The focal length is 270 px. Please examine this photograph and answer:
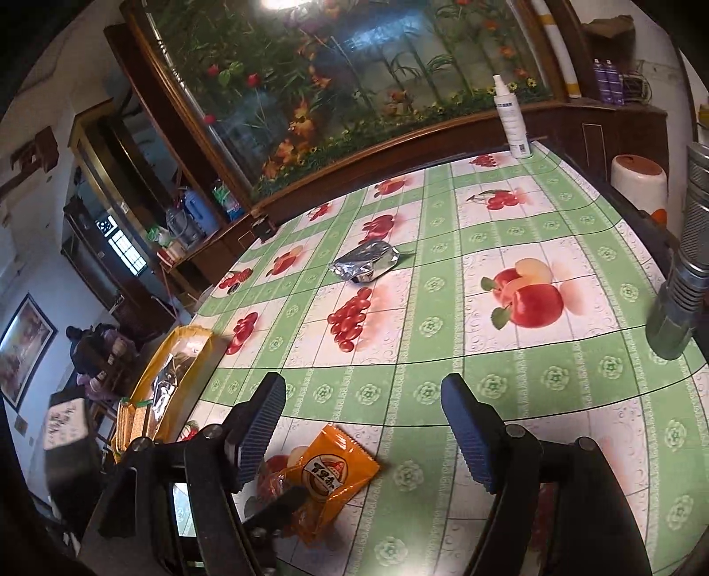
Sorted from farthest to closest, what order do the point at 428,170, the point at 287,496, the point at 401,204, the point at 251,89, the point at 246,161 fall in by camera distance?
1. the point at 246,161
2. the point at 251,89
3. the point at 428,170
4. the point at 401,204
5. the point at 287,496

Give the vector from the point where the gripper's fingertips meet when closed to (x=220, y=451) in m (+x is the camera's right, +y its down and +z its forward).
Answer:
(-0.044, 0.008, -0.063)

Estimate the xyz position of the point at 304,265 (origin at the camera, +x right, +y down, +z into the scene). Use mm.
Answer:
(-100, -70, 468)

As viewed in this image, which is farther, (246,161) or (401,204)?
(246,161)

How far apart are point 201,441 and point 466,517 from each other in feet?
0.509

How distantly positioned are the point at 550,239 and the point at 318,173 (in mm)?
1224

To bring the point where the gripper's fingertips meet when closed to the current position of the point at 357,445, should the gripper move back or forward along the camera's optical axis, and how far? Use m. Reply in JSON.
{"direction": "forward", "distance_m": 0.057}

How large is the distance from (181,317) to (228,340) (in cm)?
244.8

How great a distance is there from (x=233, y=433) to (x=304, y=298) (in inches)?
12.77

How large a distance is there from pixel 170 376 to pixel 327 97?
1292 millimetres

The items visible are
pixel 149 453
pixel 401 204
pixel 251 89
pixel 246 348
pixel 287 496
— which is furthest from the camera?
pixel 251 89

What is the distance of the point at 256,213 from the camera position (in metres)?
0.688

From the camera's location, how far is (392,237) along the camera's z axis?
1.312 feet

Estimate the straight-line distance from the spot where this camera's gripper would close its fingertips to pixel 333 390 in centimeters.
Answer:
12.8

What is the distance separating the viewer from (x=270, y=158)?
128.7 cm

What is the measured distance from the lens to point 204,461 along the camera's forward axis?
5.8cm

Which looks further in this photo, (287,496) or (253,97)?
(253,97)

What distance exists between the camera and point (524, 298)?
215 mm

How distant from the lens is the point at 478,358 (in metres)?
0.200

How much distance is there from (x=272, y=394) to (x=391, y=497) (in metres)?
0.125

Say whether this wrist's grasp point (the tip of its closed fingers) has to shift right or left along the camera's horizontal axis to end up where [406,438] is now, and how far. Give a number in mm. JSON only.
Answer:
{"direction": "right", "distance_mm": 32}

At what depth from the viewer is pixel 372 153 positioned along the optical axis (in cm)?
111.1

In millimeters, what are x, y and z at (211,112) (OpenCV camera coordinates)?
(-868, -1110, 1099)

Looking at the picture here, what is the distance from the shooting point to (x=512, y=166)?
0.401 meters

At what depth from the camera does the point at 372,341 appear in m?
0.268

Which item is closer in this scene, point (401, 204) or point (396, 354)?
point (396, 354)

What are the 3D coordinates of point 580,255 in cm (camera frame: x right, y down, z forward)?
(22.5, -5.1, 21.0)
